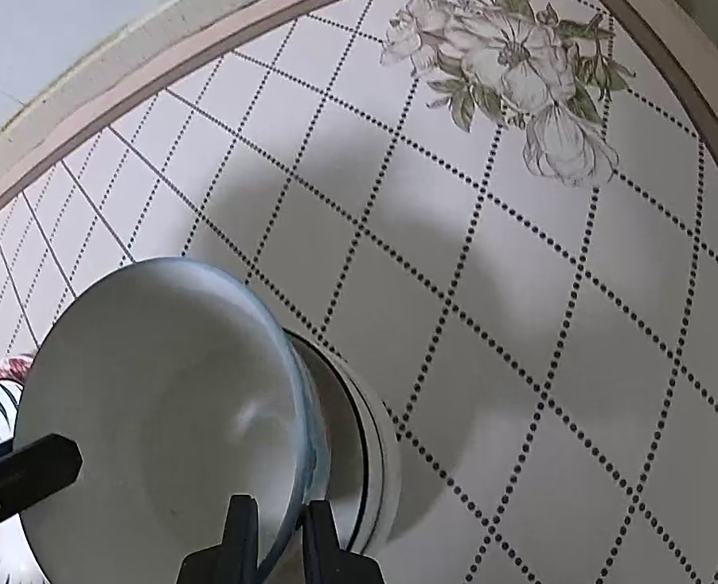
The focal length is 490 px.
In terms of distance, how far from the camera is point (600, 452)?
0.194 metres

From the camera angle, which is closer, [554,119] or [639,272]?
[639,272]

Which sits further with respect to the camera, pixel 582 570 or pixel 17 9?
pixel 17 9

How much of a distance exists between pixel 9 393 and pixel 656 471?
40.6 centimetres

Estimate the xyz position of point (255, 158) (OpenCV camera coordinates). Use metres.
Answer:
(-0.066, -0.090, 0.316)

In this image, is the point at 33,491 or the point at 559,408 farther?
the point at 559,408

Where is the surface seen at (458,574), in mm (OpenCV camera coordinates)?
(50, 125, 195)

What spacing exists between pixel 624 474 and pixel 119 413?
212 millimetres

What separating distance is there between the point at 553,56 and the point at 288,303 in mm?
227

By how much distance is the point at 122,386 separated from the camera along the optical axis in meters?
0.156

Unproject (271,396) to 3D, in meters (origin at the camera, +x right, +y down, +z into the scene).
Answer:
(-0.030, 0.035, 0.163)

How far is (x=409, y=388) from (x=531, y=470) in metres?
0.070

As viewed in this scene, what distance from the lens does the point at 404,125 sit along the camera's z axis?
0.285m

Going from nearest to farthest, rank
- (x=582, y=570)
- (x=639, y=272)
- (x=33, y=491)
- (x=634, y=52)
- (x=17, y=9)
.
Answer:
(x=33, y=491)
(x=582, y=570)
(x=639, y=272)
(x=634, y=52)
(x=17, y=9)

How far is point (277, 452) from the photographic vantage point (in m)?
0.159

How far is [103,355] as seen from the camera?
0.151 m

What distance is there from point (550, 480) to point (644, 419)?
0.173ft

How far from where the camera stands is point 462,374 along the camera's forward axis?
22.7 centimetres

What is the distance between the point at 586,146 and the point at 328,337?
17.8cm

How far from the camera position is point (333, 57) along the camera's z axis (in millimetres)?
325

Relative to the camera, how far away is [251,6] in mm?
384

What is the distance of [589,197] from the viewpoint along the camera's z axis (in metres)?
0.234

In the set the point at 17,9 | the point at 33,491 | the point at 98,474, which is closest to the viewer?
the point at 33,491
